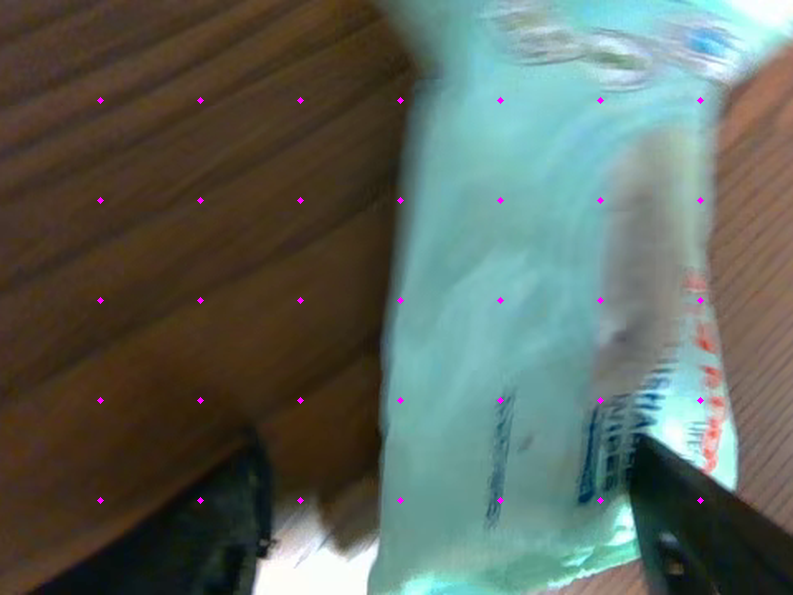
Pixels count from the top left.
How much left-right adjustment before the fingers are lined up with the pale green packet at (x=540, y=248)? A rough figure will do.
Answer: right 18mm
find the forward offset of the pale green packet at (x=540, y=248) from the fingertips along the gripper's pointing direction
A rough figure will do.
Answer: 17mm
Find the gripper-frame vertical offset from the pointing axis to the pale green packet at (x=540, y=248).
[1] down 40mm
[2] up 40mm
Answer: [2]
